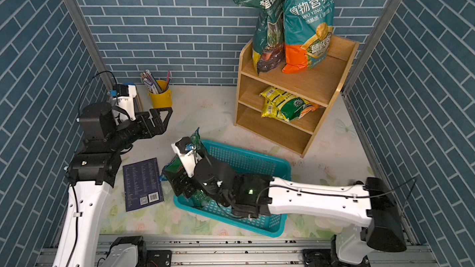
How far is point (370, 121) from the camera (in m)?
1.079
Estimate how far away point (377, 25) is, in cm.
98.5
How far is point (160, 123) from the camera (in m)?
0.606
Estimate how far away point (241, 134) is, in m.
1.067
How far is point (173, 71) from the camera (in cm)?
119.3
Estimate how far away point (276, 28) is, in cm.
70.4
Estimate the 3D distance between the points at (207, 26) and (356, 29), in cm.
61.8
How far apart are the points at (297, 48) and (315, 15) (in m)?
0.104
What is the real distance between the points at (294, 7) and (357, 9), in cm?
40.3
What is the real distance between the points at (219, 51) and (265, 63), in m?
0.366
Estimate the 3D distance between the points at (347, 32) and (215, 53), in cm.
56.5
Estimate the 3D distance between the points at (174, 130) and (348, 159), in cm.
73.4
